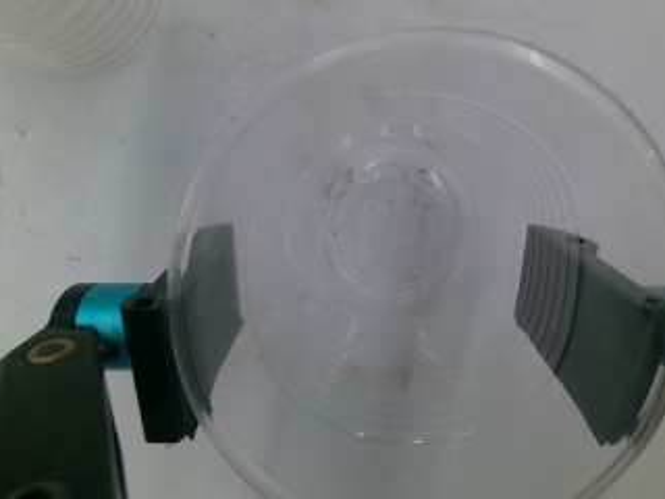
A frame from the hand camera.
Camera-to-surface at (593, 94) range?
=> 0.138 m
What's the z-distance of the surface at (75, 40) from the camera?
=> 0.136 m
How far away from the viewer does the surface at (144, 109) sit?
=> 0.158 m
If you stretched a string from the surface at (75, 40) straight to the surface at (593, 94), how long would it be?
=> 0.159 m
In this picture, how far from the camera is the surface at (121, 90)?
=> 0.158 m
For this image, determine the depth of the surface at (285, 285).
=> 0.154 m
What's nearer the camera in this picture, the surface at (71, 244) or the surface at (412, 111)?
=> the surface at (412, 111)
